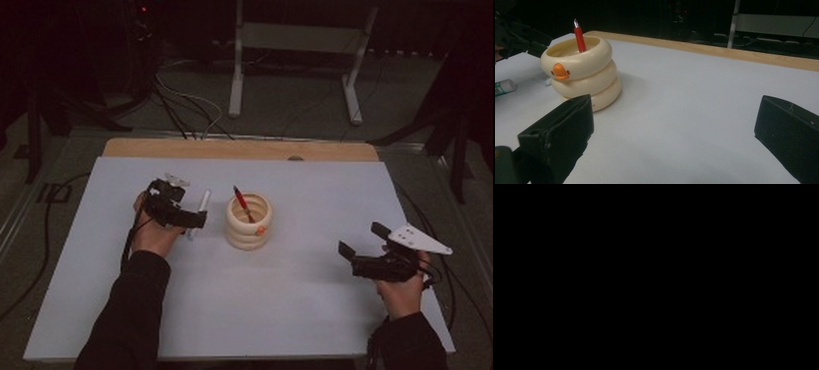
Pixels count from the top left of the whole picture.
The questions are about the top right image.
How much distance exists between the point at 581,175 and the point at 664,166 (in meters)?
0.098

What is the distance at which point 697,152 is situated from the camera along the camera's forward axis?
20.1cm

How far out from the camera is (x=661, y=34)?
1.587m

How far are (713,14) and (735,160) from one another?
1.674 meters

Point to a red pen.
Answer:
(579,38)

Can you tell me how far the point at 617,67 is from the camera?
0.386 meters

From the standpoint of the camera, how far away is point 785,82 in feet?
0.948

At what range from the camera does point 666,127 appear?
23.7cm

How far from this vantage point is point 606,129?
0.244 metres

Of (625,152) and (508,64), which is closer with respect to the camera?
(625,152)

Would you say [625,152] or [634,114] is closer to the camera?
[625,152]

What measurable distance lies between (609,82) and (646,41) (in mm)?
339

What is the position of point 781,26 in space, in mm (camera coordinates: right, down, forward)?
(1020, -538, 1343)

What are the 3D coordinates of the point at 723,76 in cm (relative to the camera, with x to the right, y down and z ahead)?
(13.0, -3.1, 32.0)

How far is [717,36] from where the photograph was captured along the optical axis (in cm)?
195.7

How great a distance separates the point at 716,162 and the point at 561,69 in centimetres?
22.0

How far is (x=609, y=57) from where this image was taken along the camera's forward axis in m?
0.250

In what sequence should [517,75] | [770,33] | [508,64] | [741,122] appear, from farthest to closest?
[770,33]
[508,64]
[517,75]
[741,122]
